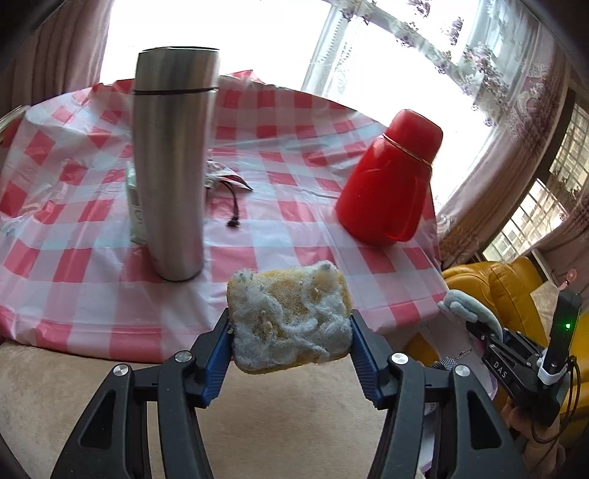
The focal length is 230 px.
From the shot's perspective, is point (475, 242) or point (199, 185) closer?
point (199, 185)

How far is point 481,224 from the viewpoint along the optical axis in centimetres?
102.4

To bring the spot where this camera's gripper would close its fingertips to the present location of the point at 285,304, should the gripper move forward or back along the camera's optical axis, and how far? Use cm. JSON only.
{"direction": "back", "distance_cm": 3.2}

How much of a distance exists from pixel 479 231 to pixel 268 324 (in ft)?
5.062

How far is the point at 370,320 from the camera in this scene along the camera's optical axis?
0.266m

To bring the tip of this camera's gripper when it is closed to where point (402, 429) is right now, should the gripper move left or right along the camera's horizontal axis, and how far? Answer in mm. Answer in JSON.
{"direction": "right", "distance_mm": 30}

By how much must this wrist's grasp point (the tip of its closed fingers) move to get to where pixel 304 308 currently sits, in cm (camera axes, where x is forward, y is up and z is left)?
(-3.2, 1.1, -0.7)

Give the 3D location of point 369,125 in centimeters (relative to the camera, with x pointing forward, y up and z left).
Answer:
(53.0, 35.6, -22.0)

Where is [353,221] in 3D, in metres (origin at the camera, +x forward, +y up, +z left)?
(0.360, 0.054, -0.103)

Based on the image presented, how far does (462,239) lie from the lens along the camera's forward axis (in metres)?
1.151

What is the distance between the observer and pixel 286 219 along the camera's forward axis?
13.96 inches

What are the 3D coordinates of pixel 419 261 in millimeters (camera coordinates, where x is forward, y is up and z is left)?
(386, -14, -248)

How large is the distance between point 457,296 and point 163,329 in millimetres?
320

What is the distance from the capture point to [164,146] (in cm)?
12.0

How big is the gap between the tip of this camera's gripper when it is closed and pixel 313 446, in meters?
0.122

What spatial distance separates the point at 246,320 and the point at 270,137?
1.903 ft

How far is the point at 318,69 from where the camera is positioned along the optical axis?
0.550 metres

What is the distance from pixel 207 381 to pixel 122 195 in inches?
14.43

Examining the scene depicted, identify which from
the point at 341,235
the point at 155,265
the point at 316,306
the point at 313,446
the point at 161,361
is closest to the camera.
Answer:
the point at 316,306

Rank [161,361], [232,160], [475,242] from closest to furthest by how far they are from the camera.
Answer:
[161,361], [232,160], [475,242]

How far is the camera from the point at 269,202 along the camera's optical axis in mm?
374

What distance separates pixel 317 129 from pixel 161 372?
663 mm

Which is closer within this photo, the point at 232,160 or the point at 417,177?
the point at 417,177

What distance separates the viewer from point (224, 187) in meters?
0.369

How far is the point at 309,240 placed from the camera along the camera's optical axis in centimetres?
33.4

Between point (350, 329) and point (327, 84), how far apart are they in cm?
77.6

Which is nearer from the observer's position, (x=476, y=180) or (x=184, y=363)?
(x=184, y=363)
